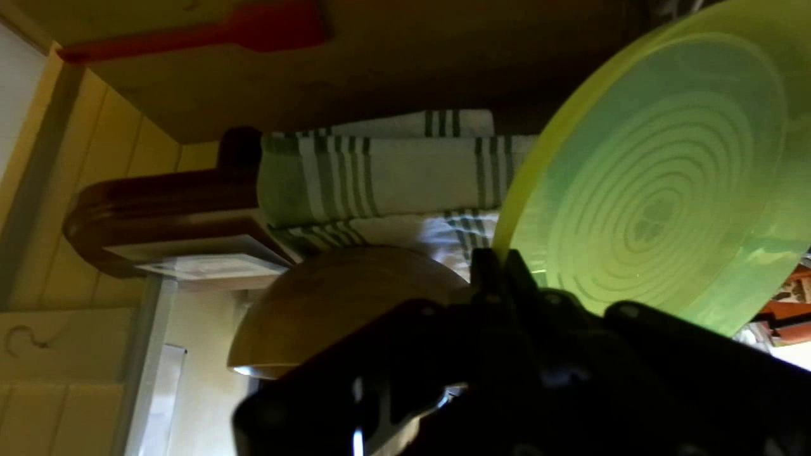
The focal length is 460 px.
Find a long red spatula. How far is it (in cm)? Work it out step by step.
Pixel: (272, 28)
Edge pixels: (98, 40), (328, 21)
Size in the image = √((328 − 98)² + (40 − 21)²) = 231 px
Actual size ≈ 22.5 cm
Distance from the camera = focal length × actual size / size in the image = 460 × 22.5 / 231 = 44.8 cm
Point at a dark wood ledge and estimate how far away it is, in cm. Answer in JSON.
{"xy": [158, 196], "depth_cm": 45.8}
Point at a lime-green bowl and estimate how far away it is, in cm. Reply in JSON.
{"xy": [659, 178], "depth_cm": 19.4}
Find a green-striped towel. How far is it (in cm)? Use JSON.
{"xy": [417, 167], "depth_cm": 37.2}
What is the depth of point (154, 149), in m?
0.68
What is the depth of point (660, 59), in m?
0.16
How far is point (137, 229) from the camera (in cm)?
46.8
